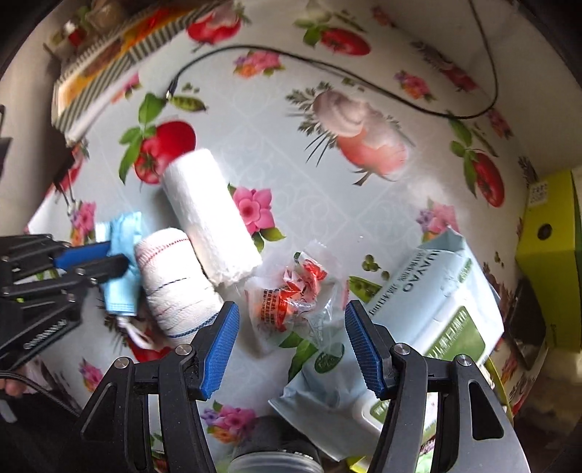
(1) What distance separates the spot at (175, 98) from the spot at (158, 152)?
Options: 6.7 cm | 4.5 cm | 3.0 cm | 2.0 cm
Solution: 6.7 cm
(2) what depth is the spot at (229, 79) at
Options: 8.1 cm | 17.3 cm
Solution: 17.3 cm
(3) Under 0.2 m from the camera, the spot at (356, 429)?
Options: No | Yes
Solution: Yes
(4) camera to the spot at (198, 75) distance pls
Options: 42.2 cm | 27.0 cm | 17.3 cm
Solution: 17.3 cm
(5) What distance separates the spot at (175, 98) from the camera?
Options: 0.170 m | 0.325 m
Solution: 0.170 m
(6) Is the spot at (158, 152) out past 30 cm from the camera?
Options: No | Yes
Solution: No
